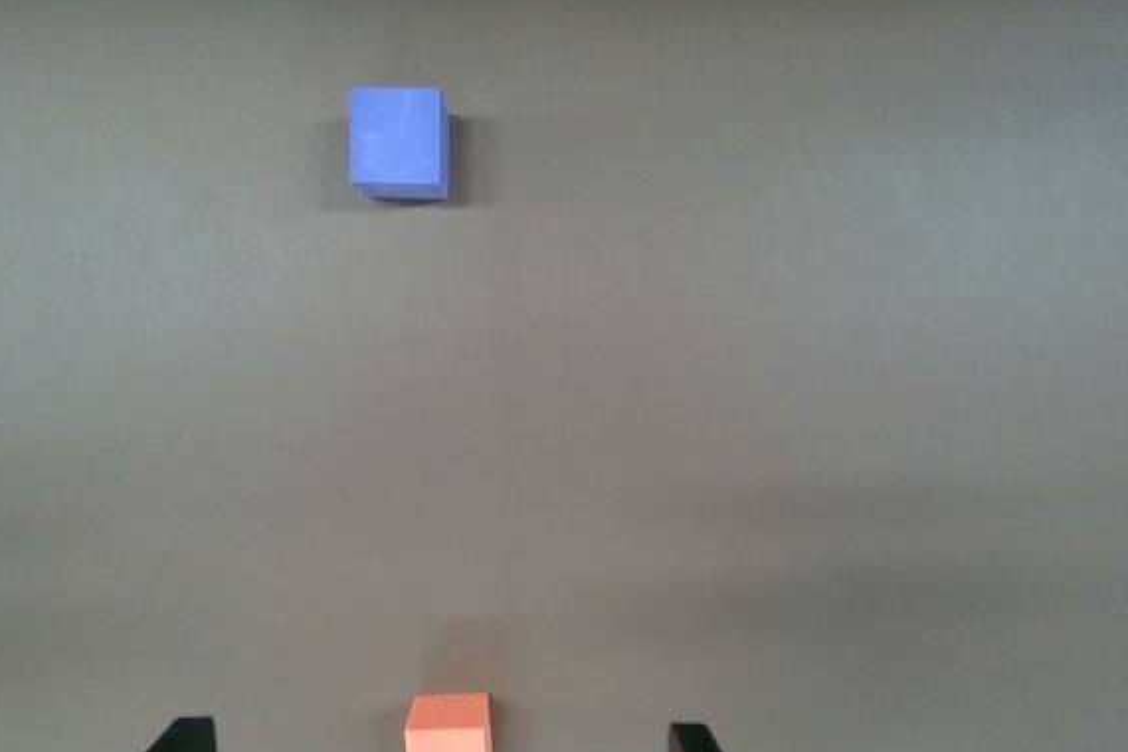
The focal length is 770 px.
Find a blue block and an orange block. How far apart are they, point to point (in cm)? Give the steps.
Blue block: at (400, 127), depth ~ 49.3 cm
Orange block: at (448, 727), depth ~ 58.2 cm
Difference across the image ~ 41.9 cm
Depth difference = 58.2 - 49.3 = 8.9 cm
Total distance = sqrt(difference across the image**2 + depth difference**2) = sqrt(41.9**2 + 8.9**2) = 42.8 cm
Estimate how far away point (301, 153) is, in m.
0.554
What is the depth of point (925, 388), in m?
0.577
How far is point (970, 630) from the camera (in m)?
0.611
